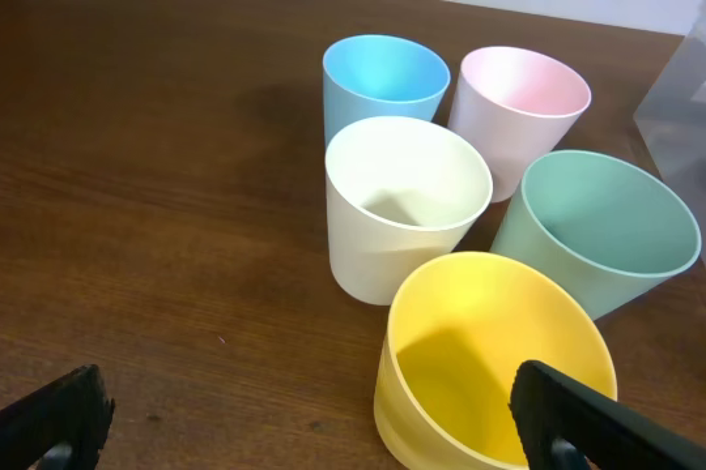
- the yellow cup at pixel (x=484, y=315) lateral offset: right by 0.074 metres
- the pink cup at pixel (x=524, y=90) lateral offset: right by 0.141 metres
- the blue cup at pixel (x=385, y=73) lateral offset: right by 0.047 metres
- the teal cup at pixel (x=599, y=227) lateral offset: right by 0.156 metres
- depth of the yellow cup at pixel (x=484, y=315): 0.184 metres
